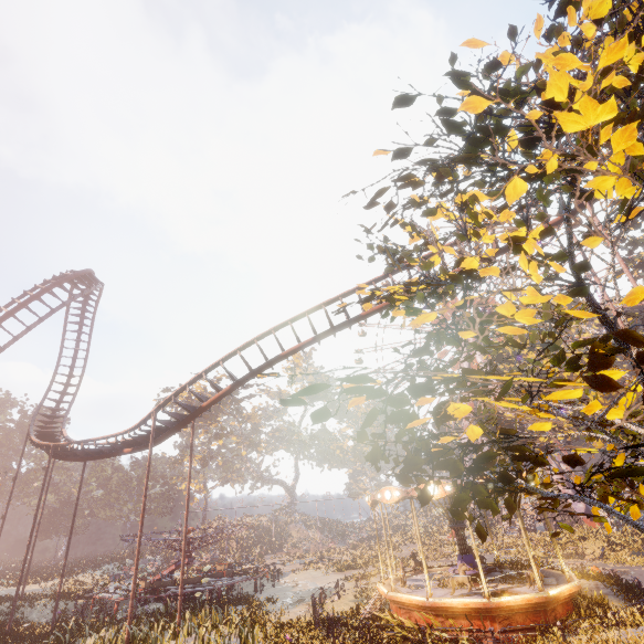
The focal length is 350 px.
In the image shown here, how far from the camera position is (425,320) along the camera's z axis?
185 cm

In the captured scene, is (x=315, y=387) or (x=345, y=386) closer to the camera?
(x=315, y=387)

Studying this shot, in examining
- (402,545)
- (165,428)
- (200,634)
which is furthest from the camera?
(402,545)

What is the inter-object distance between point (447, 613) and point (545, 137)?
15.0 m

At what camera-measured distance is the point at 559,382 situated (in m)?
1.89

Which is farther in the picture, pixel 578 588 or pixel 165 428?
pixel 165 428

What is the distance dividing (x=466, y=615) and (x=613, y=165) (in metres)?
13.9

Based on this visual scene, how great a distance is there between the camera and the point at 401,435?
3.37m

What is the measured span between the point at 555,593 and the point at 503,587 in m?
2.14

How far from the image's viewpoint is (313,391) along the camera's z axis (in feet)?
7.21

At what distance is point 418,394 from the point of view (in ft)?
6.61

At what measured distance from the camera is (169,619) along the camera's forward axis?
17.7 m

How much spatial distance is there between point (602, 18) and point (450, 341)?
3113 millimetres

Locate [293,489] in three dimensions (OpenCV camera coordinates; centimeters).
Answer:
(-522, 3029, 6245)

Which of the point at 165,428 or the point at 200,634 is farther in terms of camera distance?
the point at 165,428

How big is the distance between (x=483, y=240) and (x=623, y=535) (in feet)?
119

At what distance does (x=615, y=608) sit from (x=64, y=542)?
94.6 metres

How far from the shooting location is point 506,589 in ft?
43.5

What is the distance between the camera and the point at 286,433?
197 ft

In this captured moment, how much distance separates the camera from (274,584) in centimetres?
2472

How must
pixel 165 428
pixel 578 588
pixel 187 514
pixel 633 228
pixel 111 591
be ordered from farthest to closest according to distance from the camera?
1. pixel 633 228
2. pixel 111 591
3. pixel 165 428
4. pixel 187 514
5. pixel 578 588

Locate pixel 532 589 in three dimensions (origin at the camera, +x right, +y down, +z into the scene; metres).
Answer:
(7.64, 9.74, 12.69)

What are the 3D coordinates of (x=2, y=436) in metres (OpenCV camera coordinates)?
(-59.11, 21.41, 63.69)
